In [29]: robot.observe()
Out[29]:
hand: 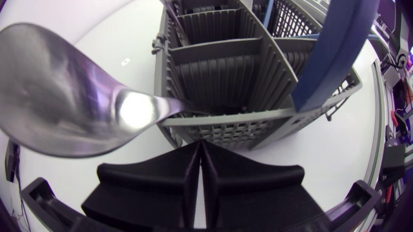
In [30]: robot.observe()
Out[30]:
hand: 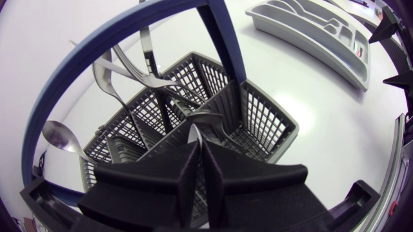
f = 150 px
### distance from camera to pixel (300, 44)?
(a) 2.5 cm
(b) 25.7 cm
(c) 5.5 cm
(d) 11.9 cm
b

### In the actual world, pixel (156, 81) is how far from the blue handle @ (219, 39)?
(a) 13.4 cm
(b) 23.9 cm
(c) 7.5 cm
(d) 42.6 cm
c

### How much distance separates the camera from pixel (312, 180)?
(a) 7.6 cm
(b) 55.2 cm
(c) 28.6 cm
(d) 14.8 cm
d

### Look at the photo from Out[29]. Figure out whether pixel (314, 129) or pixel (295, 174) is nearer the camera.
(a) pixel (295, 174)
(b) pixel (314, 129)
a

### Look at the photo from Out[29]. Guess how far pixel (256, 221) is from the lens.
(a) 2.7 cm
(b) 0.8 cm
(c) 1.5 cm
a

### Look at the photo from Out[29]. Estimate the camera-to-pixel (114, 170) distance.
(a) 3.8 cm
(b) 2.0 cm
a

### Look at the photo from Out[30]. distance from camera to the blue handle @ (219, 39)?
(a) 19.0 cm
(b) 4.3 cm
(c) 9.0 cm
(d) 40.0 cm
c

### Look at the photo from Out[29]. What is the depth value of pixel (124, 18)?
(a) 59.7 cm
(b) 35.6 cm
a

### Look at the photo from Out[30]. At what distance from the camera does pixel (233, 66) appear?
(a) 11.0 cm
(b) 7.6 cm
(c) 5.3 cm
a

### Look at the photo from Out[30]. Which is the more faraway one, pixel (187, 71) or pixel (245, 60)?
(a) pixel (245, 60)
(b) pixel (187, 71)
a

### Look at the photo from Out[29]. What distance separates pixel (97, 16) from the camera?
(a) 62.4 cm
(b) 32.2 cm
a

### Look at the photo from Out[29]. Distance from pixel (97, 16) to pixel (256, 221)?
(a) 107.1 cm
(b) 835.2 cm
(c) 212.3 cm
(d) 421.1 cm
a

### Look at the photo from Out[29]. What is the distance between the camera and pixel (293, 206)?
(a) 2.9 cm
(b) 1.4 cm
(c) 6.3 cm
a

